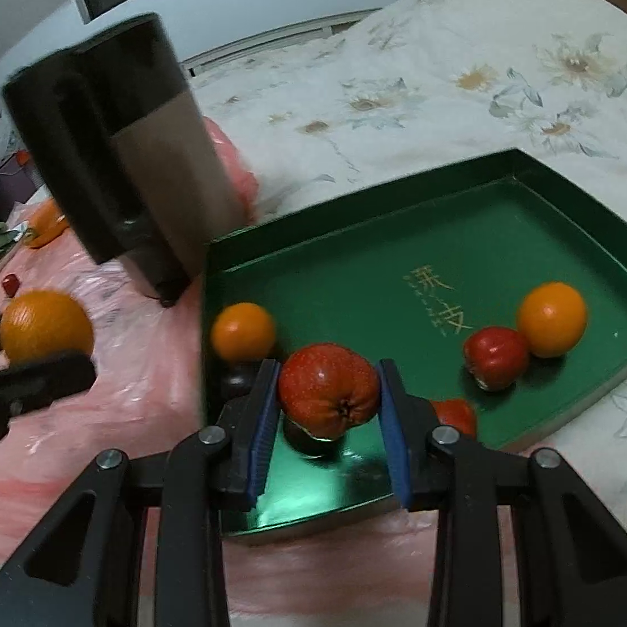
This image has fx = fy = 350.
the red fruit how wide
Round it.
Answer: 0.03 m
